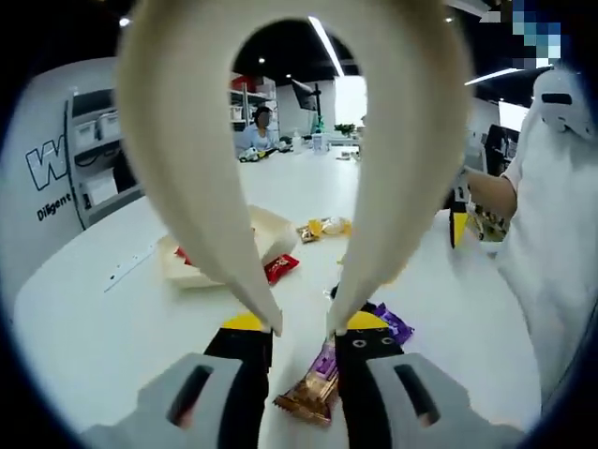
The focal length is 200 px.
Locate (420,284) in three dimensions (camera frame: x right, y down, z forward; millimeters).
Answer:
(139, 69, 189)

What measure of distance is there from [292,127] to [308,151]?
3.364 metres

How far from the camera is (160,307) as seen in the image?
0.582 ft

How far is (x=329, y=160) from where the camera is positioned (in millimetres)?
970

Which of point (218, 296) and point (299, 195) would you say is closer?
point (218, 296)

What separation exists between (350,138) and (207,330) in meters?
3.493

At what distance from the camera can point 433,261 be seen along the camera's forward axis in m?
0.220

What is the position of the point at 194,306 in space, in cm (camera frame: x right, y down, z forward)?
(-11.6, 9.1, 18.4)

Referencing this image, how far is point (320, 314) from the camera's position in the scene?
0.174 m

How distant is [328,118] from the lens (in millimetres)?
4025

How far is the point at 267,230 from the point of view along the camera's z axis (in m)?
0.316

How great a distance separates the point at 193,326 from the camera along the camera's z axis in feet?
0.524

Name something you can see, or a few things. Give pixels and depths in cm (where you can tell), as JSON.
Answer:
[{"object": "brown candy wrapper", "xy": [311, 397]}, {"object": "container", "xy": [266, 233], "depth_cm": 31.3}, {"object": "table", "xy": [93, 336]}]

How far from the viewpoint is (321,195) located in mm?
481

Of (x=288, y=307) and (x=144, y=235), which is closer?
(x=288, y=307)

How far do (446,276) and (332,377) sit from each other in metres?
0.189

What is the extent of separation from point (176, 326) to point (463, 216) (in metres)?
0.353

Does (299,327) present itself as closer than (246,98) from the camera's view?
Yes
